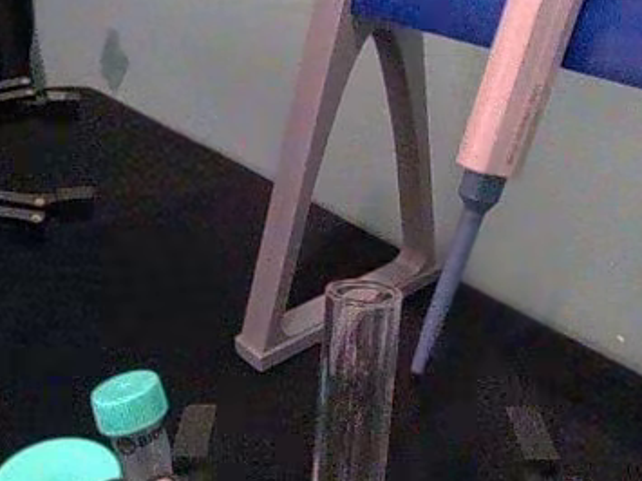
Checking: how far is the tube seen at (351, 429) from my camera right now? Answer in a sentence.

The tube seen at (351, 429) appears at a camera distance of 15 cm.

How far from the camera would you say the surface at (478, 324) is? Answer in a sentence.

Measured from the camera, the surface at (478, 324) is 47 cm away.

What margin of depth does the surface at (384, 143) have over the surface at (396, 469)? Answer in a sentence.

The distance from the camera to the surface at (384, 143) exceeds that to the surface at (396, 469) by 18 cm.

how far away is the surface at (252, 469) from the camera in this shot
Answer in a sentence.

In this image, the depth of the surface at (252, 469) is roughly 36 cm.

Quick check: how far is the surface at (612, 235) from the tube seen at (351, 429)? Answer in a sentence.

The segment joining the surface at (612, 235) and the tube seen at (351, 429) has a length of 33 cm.

